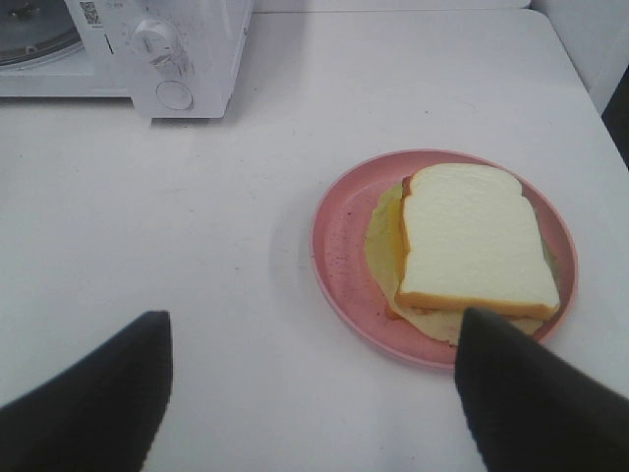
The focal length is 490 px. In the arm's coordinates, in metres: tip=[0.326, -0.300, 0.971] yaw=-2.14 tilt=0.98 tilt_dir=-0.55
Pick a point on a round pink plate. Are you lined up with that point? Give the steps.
Round pink plate: at (344, 260)
Spot straight below the gripper: below the image
Gap right in the image ≈ 0.024 m
Gap up in the image ≈ 0.167 m
Image right, in the arm's axes = (cos(yaw), sin(yaw)) = (cos(-2.14), sin(-2.14)) = (-0.539, -0.842)
Image up, in the arm's axes = (-sin(yaw), cos(yaw)) = (0.842, -0.539)
Move = gap right · image right + gap up · image up = 0.024 · (-0.539, -0.842) + 0.167 · (0.842, -0.539) = (0.128, -0.110) m
Goal = tip + move = (0.326, -0.300) + (0.128, -0.110) = (0.454, -0.410) m
Length of the move = √(0.128² + (-0.110)²) = 0.169 m
Lined up (within 0.02 m)? 0.169 ≥ 0.02, so no
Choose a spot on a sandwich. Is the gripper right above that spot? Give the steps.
Sandwich: at (475, 246)
Spot straight below the gripper: below the image
Gap right in the image ≈ 0.118 m
Gap up in the image ≈ 0.148 m
Image right, in the arm's axes = (cos(yaw), sin(yaw)) = (cos(-2.14), sin(-2.14)) = (-0.539, -0.842)
Image up, in the arm's axes = (-sin(yaw), cos(yaw)) = (0.842, -0.539)
Move = gap right · image right + gap up · image up = 0.118 · (-0.539, -0.842) + 0.148 · (0.842, -0.539) = (0.061, -0.179) m
Goal = tip + move = (0.326, -0.300) + (0.061, -0.179) = (0.387, -0.479) m
Length of the move = √(0.061² + (-0.179)²) = 0.189 m
Lined up (within 0.02 m)? 0.189 ≥ 0.02, so no
